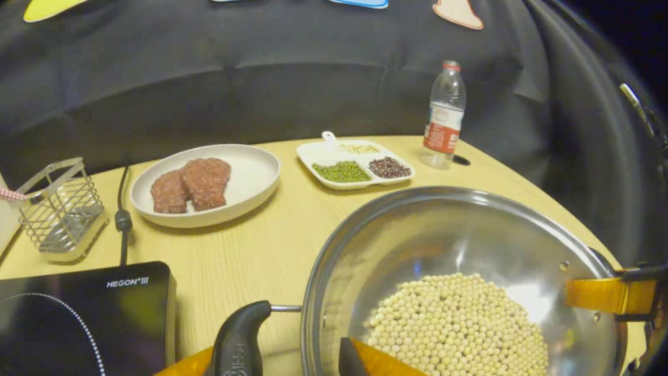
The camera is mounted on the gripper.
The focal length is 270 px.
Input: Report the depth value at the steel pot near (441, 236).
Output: Roughly 23.5cm.
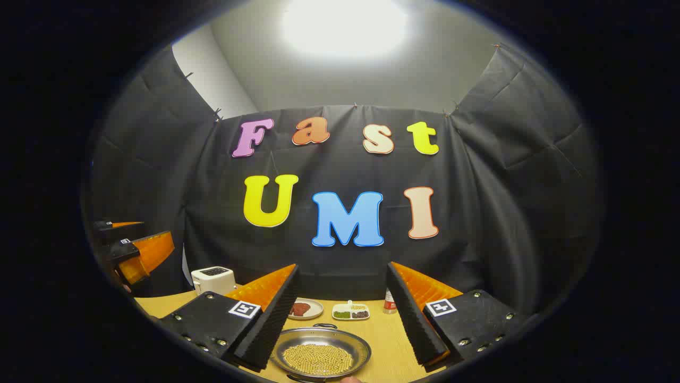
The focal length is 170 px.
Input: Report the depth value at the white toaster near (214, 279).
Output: Roughly 46.7cm.
